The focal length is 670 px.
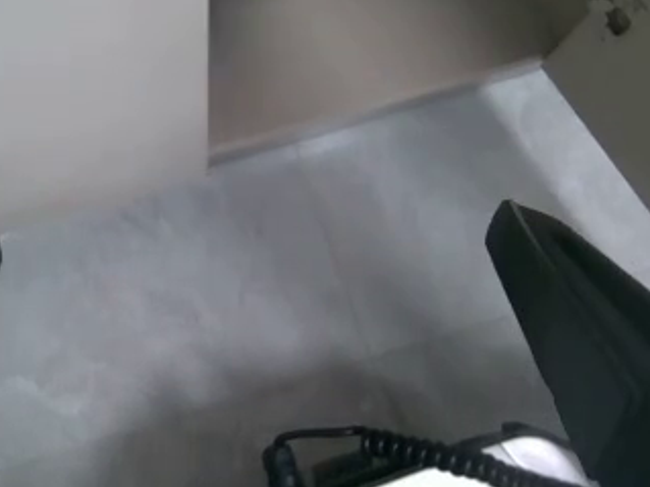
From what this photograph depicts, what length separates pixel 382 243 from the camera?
78.2 cm

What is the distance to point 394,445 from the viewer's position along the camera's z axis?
0.496 meters

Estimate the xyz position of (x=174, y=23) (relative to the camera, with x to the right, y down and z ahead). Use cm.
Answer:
(-9.3, -13.6, 40.5)

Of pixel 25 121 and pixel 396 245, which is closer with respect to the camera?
pixel 25 121

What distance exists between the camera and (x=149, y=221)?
73.3 cm

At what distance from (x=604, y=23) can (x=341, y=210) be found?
1.004 ft

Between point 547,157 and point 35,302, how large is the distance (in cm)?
61.1

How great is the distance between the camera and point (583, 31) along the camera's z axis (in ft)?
2.206

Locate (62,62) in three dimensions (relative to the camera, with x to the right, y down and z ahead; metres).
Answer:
(-0.161, -0.112, 0.391)

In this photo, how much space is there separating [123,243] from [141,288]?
0.055 m

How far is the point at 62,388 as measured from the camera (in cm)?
67.2

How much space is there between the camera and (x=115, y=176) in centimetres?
58.7

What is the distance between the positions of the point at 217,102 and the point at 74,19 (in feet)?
0.935

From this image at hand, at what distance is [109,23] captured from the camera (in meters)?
0.376

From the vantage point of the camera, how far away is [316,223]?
77.3 centimetres

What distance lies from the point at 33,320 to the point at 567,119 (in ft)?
2.165

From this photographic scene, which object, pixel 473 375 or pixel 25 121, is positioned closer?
pixel 25 121

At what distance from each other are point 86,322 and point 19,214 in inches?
6.35

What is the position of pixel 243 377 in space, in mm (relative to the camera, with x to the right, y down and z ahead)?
(-90, 145, 716)

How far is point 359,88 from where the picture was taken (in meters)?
0.679
